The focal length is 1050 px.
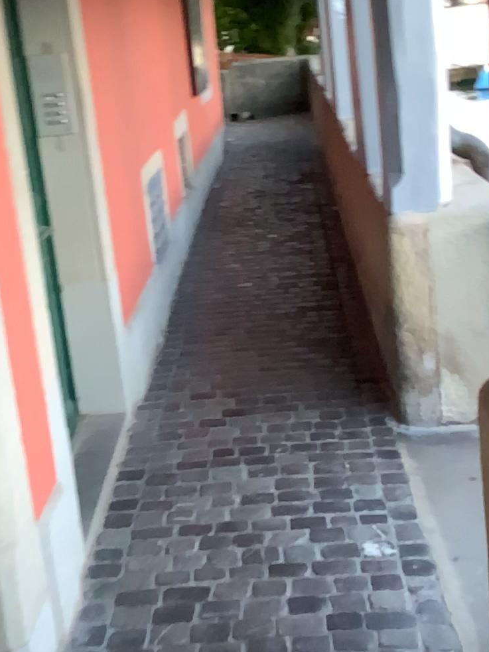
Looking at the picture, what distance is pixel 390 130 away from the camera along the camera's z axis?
3.49m

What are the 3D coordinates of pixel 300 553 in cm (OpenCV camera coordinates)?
(15, 62, 291)

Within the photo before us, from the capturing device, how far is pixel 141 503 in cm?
329

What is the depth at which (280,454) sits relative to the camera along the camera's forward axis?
3583 millimetres

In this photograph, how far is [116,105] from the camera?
415cm

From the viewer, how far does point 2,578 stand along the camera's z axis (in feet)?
7.51

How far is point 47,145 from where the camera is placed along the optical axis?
137 inches

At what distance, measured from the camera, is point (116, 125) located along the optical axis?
4.15 metres

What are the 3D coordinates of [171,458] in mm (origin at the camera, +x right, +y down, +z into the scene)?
(-250, 453, 3608)

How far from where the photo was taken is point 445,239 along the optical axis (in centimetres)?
359

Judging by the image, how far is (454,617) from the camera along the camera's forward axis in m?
2.56
